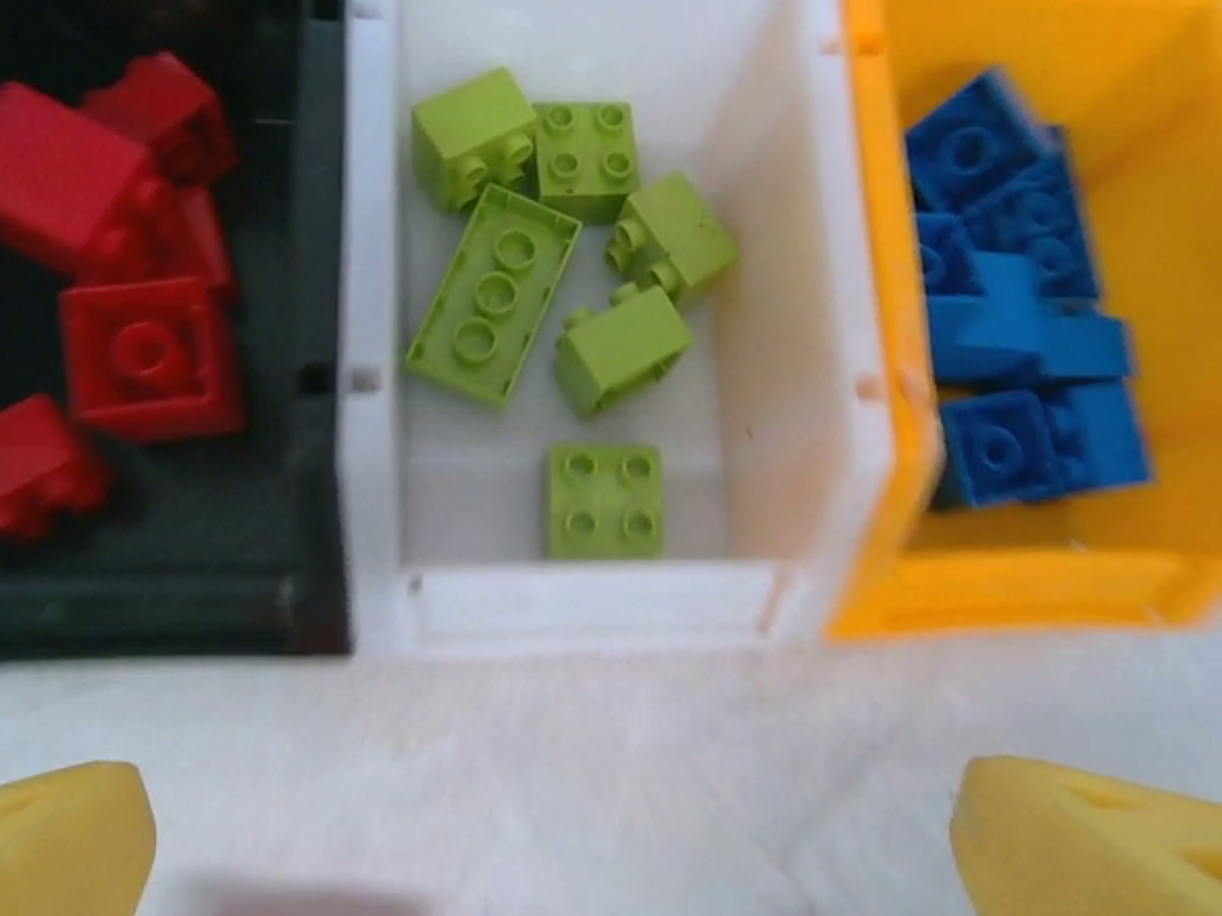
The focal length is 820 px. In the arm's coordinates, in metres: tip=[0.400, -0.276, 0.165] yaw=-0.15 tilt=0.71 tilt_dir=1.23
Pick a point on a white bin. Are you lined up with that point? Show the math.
White bin: pixel (577, 600)
Going straight down, the gripper lands at: (464, 739)
Offset right in the image ≈ 0.025 m
Offset up in the image ≈ 0.035 m
Image right, in the arm's axes = (cos(yaw), sin(yaw)) = (cos(-0.15), sin(-0.15)) = (0.989, -0.149)
Image up, in the arm's axes = (-sin(yaw), cos(yaw)) = (0.149, 0.989)
Move = offset right × image right + offset up × image up = 0.025 × (0.989, -0.149) + 0.035 × (0.149, 0.989) = (0.030, 0.031) m
Target = tip + move = (0.400, -0.276) + (0.030, 0.031) = (0.430, -0.245) m
Length of the move = √(0.030² + 0.031²) = 0.043 m
Lined up (within 0.02 m)? 0.043 ≥ 0.02, so no
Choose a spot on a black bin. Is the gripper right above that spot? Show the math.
Black bin: pixel (317, 413)
Going straight down, the gripper lands at: (464, 739)
Offset right in the image ≈ -0.035 m
Offset up in the image ≈ 0.067 m
Image right, in the arm's axes = (cos(yaw), sin(yaw)) = (cos(-0.15), sin(-0.15)) = (0.989, -0.149)
Image up, in the arm's axes = (-sin(yaw), cos(yaw)) = (0.149, 0.989)
Move = offset right × image right + offset up × image up = -0.035 × (0.989, -0.149) + 0.067 × (0.149, 0.989) = (-0.025, 0.071) m
Target = tip + move = (0.400, -0.276) + (-0.025, 0.071) = (0.375, -0.205) m
Length of the move = √((-0.025)² + 0.071²) = 0.075 m
Lined up (within 0.02 m)? 0.075 ≥ 0.02, so no
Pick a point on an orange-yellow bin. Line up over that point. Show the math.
Orange-yellow bin: pixel (892, 515)
Going straight down, the gripper lands at: (464, 739)
Offset right in the image ≈ 0.094 m
Offset up in the image ≈ 0.053 m
Image right, in the arm's axes = (cos(yaw), sin(yaw)) = (cos(-0.15), sin(-0.15)) = (0.989, -0.149)
Image up, in the arm's axes = (-sin(yaw), cos(yaw)) = (0.149, 0.989)
Move = offset right × image right + offset up × image up = 0.094 × (0.989, -0.149) + 0.053 × (0.149, 0.989) = (0.101, 0.038) m
Target = tip + move = (0.400, -0.276) + (0.101, 0.038) = (0.501, -0.238) m
Length of the move = √(0.101² + 0.038²) = 0.108 m
Lined up before the move (within 0.02 m)? 0.108 ≥ 0.02, so no
